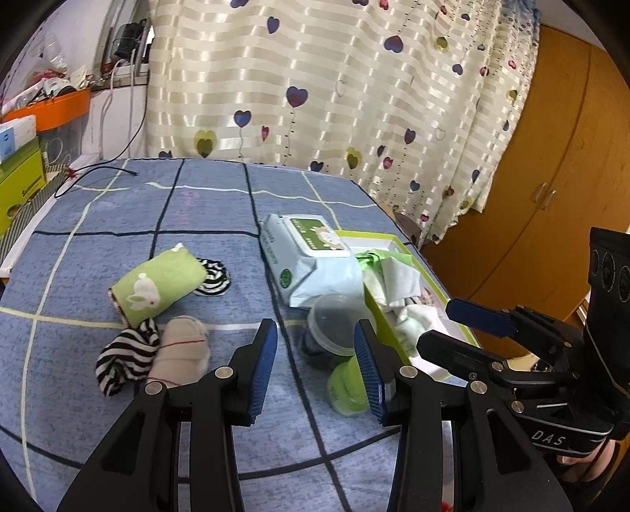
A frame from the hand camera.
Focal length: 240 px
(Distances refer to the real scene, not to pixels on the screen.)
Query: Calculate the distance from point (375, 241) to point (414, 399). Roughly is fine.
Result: approximately 16 inches
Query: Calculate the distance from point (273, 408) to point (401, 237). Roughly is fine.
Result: approximately 17 inches
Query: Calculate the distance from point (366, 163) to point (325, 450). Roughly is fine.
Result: approximately 31 inches
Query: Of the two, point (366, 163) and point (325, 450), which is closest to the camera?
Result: point (325, 450)
